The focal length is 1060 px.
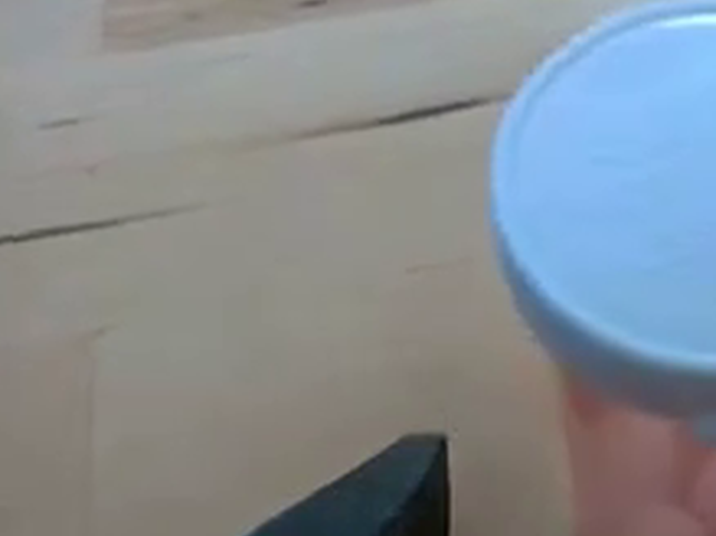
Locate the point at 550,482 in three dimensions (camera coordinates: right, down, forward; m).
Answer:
(0.020, 0.022, 0.109)

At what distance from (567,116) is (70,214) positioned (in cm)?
9.5

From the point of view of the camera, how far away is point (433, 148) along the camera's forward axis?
5.33 inches

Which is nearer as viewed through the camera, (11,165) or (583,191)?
(583,191)

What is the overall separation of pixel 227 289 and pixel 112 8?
0.052m

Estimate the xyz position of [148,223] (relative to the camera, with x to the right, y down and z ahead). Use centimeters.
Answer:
(-2.5, -0.5, 13.9)

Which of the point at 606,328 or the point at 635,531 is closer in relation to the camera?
the point at 606,328

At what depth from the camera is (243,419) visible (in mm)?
121

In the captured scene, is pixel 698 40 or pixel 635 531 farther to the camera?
pixel 635 531

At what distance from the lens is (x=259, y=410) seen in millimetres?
122

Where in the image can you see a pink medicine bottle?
(684, 478)

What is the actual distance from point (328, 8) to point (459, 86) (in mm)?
24

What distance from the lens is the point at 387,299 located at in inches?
4.93

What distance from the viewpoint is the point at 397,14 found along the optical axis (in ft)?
0.488

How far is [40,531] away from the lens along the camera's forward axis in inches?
4.73

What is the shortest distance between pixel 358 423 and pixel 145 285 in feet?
0.108

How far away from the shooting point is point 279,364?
124 mm

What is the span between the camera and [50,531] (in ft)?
0.393
